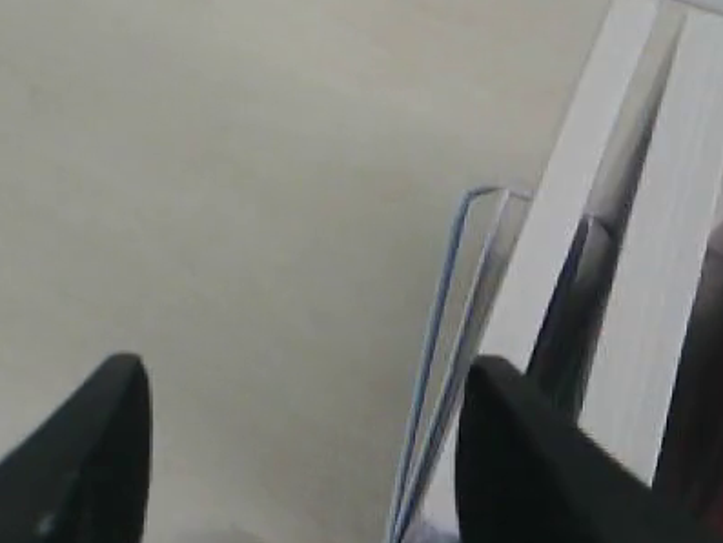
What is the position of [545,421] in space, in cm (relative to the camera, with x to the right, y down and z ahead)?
(2.0, 1.6, 10.2)

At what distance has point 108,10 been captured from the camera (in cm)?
49.9

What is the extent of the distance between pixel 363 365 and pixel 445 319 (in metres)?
0.044

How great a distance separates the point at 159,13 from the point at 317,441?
25.6 centimetres

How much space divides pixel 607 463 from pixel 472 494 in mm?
25

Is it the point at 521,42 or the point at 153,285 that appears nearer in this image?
the point at 153,285

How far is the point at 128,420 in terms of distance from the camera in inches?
4.03

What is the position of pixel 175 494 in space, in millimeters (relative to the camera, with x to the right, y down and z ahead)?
(-82, 98, 405)

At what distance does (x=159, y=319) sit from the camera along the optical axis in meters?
0.433

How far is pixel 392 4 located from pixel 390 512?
26.7cm

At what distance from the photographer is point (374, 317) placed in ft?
1.406

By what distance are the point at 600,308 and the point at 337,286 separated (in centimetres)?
22.4

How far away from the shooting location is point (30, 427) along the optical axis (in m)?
0.419

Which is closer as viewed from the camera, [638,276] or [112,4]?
[638,276]

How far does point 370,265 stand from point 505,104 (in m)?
0.112

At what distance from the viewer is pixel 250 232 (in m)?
0.446

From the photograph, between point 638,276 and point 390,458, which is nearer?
point 638,276

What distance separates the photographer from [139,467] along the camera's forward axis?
11.1cm

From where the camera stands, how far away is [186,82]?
0.479 meters

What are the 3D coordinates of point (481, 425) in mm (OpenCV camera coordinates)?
(14, 18, 110)

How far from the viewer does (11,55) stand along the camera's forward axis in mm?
492

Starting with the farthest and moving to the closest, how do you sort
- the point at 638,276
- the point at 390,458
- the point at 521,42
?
the point at 521,42 > the point at 390,458 > the point at 638,276

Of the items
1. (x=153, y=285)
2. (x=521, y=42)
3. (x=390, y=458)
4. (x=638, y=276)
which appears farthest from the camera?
(x=521, y=42)
